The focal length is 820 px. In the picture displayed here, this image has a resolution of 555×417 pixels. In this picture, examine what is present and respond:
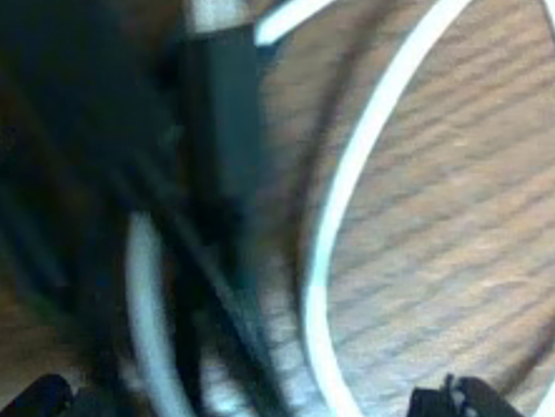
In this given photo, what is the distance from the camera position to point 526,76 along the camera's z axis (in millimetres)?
136

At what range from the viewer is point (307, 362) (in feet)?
0.418

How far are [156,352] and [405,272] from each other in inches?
1.67

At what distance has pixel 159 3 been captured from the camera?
0.114 metres

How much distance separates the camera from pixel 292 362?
5.01 inches

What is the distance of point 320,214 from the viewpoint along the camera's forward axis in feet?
0.412

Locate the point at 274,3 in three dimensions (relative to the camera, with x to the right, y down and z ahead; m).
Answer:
(0.000, -0.030, 0.118)

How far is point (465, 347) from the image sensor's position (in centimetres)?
13.6

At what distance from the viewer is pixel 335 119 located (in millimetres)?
125

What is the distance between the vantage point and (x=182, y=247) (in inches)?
4.15

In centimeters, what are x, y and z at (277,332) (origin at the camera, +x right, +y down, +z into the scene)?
(0.0, 1.8, 12.6)

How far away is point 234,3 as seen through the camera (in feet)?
0.341

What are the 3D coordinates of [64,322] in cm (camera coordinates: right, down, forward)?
(-2.9, 1.5, 11.3)

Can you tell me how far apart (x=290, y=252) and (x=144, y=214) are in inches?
1.14

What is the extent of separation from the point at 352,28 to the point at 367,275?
0.038 metres

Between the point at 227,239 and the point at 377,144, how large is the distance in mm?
31

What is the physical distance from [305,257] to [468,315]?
1.21 inches
